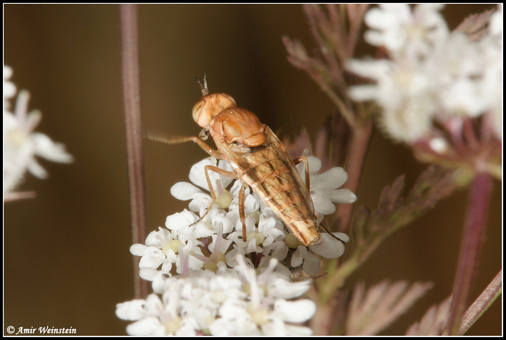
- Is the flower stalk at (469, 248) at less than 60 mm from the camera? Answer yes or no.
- Yes.
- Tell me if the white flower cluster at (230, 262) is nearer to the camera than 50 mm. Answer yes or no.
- Yes.
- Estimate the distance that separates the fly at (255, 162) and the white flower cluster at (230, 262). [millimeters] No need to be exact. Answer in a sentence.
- In the real scene, the fly at (255, 162) and the white flower cluster at (230, 262) are separated by 6 mm, point to point.
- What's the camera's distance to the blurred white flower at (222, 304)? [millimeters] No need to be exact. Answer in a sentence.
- The blurred white flower at (222, 304) lies at roughly 26 mm from the camera.
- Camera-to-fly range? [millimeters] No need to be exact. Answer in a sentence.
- The camera sees the fly at a depth of 32 mm.
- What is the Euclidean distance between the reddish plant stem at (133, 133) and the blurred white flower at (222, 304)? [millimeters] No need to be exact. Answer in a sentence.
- The reddish plant stem at (133, 133) and the blurred white flower at (222, 304) sit about 11 mm from each other.
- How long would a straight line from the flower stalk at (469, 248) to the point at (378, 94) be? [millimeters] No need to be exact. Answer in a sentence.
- A string stretched from the flower stalk at (469, 248) to the point at (378, 94) would measure 10 mm.
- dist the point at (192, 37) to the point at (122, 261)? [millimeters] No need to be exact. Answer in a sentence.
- The direct distance between the point at (192, 37) and the point at (122, 261) works out to 17 mm.
